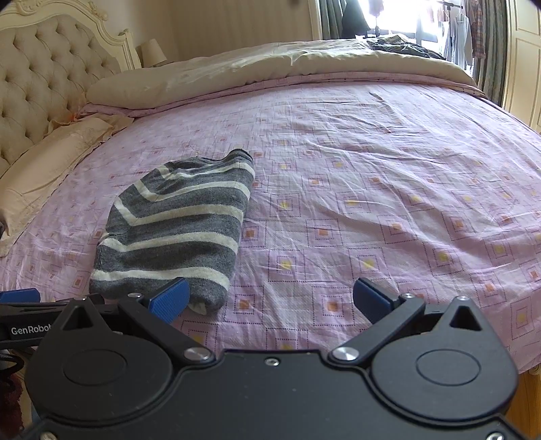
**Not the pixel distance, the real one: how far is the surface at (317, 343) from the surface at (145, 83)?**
Approx. 1.110 meters

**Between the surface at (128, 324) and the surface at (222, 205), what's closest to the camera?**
The surface at (128, 324)

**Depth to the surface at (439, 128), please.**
Approx. 0.421 meters

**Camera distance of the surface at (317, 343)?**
Approx. 0.188 meters

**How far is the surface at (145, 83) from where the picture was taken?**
Approx. 0.850 meters

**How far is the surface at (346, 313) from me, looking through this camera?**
Approx. 0.204 meters

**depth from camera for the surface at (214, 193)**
Approx. 0.274 meters

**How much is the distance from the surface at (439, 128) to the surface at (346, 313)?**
Approx. 0.454 meters

